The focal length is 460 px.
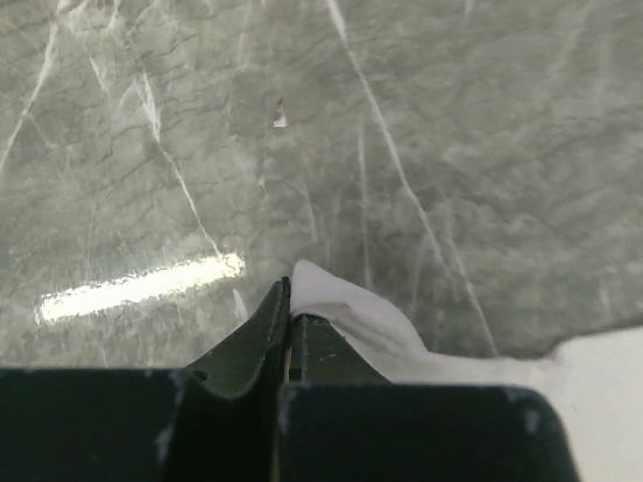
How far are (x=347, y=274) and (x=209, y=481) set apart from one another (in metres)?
0.174

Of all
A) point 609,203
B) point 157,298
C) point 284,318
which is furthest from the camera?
point 609,203

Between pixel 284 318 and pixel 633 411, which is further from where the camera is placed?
pixel 633 411

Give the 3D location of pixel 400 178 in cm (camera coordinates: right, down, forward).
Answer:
(3.8, -3.0, 22.3)

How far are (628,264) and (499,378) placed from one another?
0.297 feet

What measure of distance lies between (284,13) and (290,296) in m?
0.153

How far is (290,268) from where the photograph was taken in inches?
8.56

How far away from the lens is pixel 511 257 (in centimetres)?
22.8

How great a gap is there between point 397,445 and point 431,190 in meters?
0.204

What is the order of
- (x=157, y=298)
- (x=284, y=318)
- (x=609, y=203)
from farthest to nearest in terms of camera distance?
1. (x=609, y=203)
2. (x=157, y=298)
3. (x=284, y=318)

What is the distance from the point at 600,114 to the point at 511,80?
0.165 ft

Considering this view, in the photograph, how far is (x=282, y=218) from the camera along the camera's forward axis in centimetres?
21.7

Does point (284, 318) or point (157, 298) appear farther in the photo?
point (157, 298)

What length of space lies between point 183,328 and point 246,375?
0.147m

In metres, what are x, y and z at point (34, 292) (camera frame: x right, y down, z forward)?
(-0.132, 0.024, 0.206)

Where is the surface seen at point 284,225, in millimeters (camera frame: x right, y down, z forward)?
(-18, -8, 217)

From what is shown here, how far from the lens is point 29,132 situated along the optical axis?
20.6 cm

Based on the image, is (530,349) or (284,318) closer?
(284,318)

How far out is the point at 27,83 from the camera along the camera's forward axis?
0.206m

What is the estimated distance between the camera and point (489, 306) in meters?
0.227

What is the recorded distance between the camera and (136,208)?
21.1 cm

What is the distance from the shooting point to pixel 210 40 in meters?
0.215

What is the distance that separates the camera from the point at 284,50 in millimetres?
218
